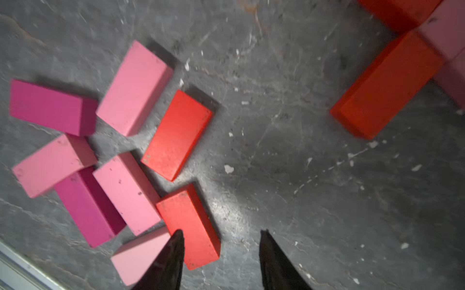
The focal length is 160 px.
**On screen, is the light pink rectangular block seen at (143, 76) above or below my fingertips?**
above

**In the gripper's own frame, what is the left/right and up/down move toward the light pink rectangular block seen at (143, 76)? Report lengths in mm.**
left by 60; up by 77

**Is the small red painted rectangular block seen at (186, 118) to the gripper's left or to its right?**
left

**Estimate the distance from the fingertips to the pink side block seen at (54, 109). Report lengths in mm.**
157

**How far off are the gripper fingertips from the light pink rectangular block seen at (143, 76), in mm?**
116

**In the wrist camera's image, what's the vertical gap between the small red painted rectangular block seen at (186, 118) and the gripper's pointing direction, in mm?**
up by 51

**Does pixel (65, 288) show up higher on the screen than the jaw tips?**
no

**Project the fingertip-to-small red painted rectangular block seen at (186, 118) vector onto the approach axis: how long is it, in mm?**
52

